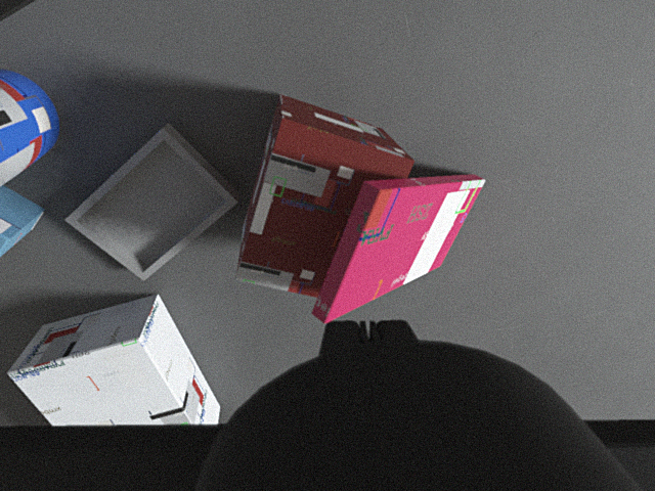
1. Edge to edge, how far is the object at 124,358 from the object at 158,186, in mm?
17 millimetres
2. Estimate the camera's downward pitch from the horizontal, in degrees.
61°
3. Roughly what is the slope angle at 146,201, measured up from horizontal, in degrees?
0°
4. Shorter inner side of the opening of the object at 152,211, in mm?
42 millimetres
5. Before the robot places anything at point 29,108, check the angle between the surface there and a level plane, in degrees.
87°
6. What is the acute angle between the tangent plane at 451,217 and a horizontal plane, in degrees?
44°
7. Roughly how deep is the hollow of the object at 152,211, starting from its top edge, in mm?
8 millimetres
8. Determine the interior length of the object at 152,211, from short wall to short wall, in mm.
64 millimetres
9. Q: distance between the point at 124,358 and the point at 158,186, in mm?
93 millimetres
